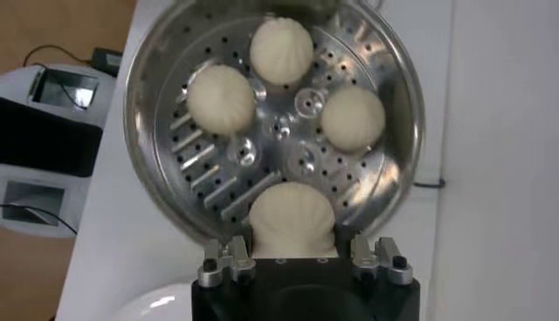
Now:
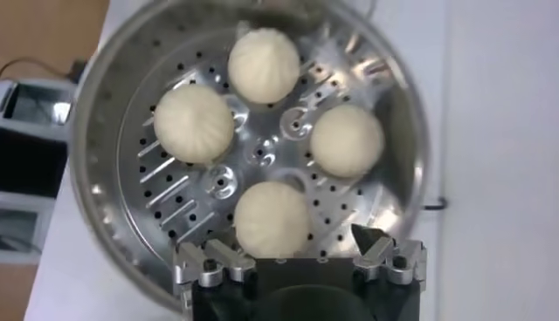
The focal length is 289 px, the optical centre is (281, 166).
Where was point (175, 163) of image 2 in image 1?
[203, 134]
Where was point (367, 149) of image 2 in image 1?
[370, 126]
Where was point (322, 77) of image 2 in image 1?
[333, 62]
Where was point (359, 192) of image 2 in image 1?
[363, 164]
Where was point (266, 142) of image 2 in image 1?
[282, 118]
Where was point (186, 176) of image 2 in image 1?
[212, 146]
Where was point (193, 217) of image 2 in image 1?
[218, 181]
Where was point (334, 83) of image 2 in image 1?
[343, 67]
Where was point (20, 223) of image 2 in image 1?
[50, 199]
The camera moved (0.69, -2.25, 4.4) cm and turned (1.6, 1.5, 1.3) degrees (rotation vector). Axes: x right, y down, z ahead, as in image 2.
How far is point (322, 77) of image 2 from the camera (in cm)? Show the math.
In image 1: (333, 62)
Lens distortion: small
With the camera's turn undone = (333, 62) rotated by (-1.6, -1.5, -1.3) degrees = (323, 70)
Disparity in y = 70 − 77 = -7 px, too small to triangulate
Depth by eye ≈ 31.5 cm
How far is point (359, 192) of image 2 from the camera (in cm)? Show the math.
In image 1: (363, 164)
Lens distortion: small
With the camera's turn undone = (363, 164) rotated by (-1.6, -1.5, -1.3) degrees = (355, 170)
Disparity in y = 170 − 192 = -22 px
Pixels from centre = 170 − 166 = 4 px
Depth = (focal length × move down − pixels from centre × move ahead) / disparity = (289 × (-2.25) − 4 × 4.4) / (-22) = (-650.25 − 17.6) / (-22) = -667.85 / (-22) = 30.4 cm
